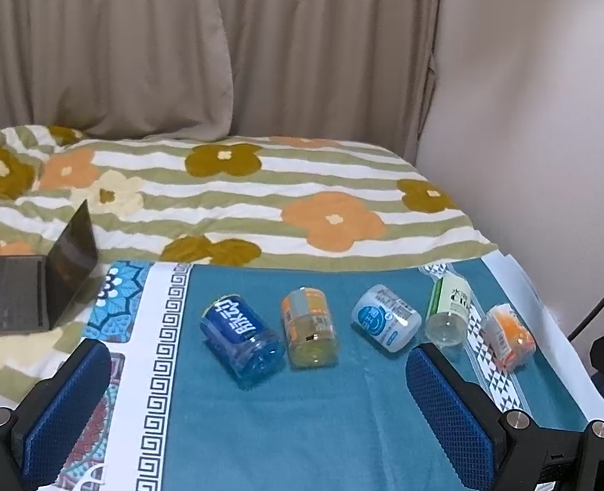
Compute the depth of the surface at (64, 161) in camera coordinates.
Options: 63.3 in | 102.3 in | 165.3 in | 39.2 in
39.2 in
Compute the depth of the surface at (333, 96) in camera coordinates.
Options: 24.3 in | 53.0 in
53.0 in
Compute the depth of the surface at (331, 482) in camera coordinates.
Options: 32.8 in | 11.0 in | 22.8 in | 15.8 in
11.0 in
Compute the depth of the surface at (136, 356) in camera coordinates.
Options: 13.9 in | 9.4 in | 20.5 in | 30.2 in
13.9 in
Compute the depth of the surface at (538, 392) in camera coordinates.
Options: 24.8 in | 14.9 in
14.9 in
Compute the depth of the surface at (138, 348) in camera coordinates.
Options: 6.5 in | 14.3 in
14.3 in
